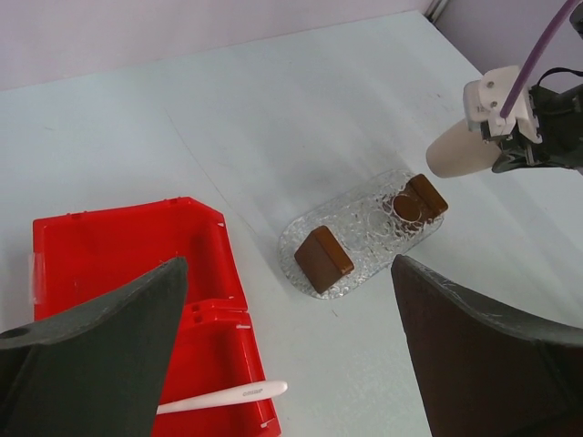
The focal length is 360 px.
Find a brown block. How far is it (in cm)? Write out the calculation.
Pixel: (322, 259)
Opposite edges: (307, 237), (337, 281)
Span in the image = √((337 − 307)² + (281 − 237)²) = 53 px
Actual span ≈ 5.7 cm
Distance from the camera = focal length × actual span / span in the image = 360 × 5.7 / 53 = 38.7 cm
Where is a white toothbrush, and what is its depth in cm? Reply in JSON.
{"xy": [261, 391], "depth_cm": 31.8}
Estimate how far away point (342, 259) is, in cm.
37.4
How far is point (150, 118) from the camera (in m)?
0.49
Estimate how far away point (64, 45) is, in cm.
44.9
